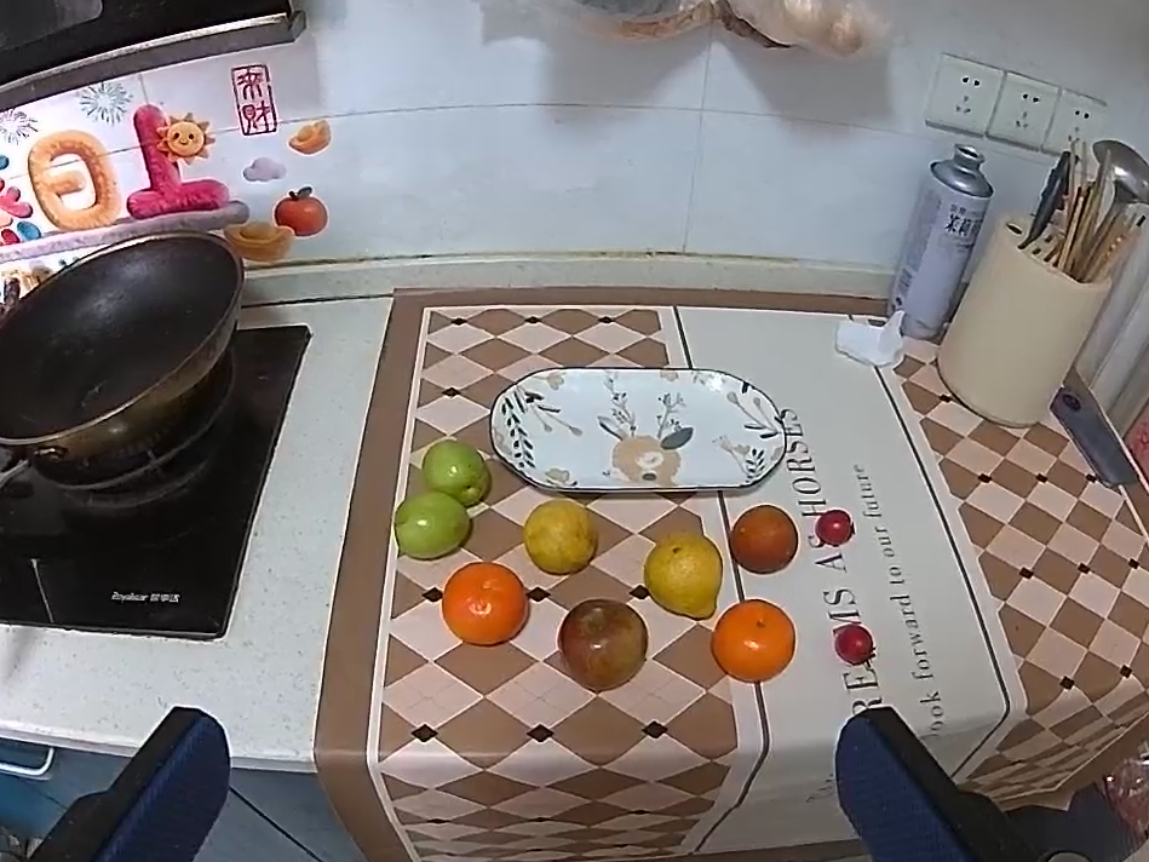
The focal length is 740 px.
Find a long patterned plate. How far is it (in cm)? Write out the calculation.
Location: (573, 430)
Edges: (490, 430), (782, 430)
Size in the image = 782 - 490 = 292 px
Real size ≈ 27.7 cm
Distance from the camera = focal length * real size / size in the image = 740 * 27.7 / 292 = 70.2 cm
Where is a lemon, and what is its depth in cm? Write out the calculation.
Location: (559, 533)
Edges: (561, 499), (561, 574)
Size in the image = 574 - 499 = 75 px
Real size ≈ 5.9 cm
Distance from the camera = focal length * real size / size in the image = 740 * 5.9 / 75 = 58.2 cm
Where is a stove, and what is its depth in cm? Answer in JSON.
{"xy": [136, 544], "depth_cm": 61.4}
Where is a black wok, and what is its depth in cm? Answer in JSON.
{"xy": [102, 358], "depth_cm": 69.0}
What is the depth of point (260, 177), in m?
0.734
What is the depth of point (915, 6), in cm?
56.9
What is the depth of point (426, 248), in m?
0.825
